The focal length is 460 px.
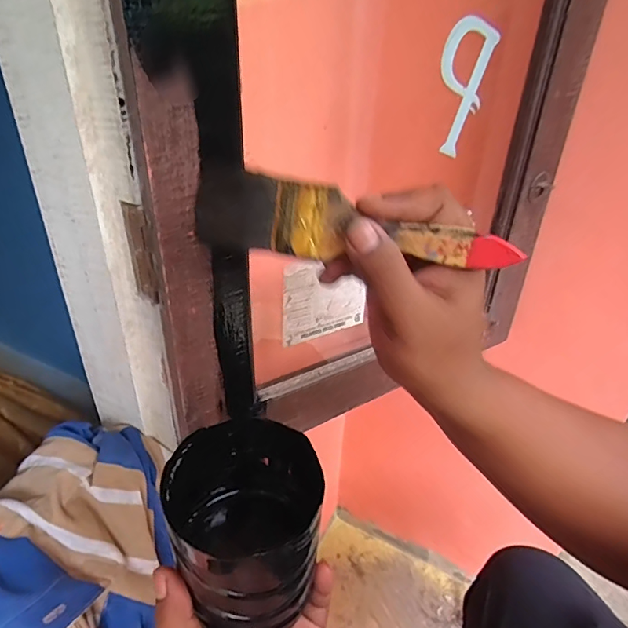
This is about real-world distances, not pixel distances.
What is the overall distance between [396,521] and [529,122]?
29.38 inches

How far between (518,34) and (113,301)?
608mm

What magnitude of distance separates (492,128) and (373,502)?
27.58 inches

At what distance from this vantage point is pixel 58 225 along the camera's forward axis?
0.357 meters

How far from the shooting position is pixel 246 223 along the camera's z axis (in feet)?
0.873

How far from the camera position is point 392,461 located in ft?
2.788

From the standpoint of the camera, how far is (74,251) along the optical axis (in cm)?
36.3

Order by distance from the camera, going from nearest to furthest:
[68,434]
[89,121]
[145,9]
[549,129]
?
[145,9] < [89,121] < [68,434] < [549,129]

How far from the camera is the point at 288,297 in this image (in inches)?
15.93

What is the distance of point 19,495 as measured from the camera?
1.253 feet

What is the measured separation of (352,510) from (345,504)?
0.019 metres

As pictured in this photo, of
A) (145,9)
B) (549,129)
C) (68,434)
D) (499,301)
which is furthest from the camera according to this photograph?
(499,301)

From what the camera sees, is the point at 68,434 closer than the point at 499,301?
Yes

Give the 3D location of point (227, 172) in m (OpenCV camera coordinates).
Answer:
(-0.048, -0.078, 0.256)

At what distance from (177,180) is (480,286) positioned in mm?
195

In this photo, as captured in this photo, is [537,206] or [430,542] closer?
[537,206]

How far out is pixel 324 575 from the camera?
0.296 metres

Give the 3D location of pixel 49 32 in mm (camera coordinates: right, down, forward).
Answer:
(-158, -167, 276)

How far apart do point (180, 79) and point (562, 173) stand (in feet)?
2.625

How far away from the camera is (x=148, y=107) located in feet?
0.880

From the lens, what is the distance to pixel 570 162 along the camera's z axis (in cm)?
82.0

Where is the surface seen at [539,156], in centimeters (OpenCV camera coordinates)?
(24.1, -16.8, 49.5)

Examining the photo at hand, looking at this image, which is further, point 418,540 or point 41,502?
point 418,540
